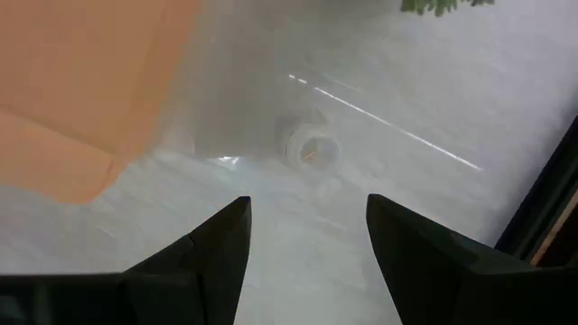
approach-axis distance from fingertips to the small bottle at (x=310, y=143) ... 11.4cm
